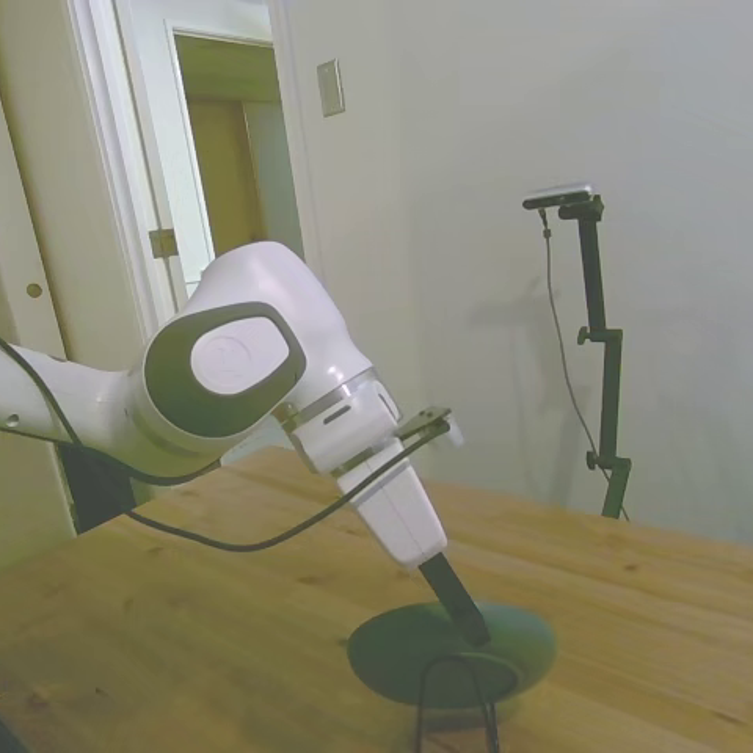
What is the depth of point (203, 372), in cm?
38.6
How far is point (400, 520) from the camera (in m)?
0.391
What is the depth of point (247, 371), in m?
0.400
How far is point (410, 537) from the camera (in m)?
0.390
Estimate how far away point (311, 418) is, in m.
0.451
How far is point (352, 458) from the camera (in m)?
0.406
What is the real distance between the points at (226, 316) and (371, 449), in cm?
13.0
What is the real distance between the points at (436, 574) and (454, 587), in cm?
1.7
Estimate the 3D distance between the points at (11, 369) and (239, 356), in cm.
17.3
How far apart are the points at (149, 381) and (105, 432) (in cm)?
10.8
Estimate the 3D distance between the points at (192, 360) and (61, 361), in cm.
14.6
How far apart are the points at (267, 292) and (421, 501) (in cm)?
18.4
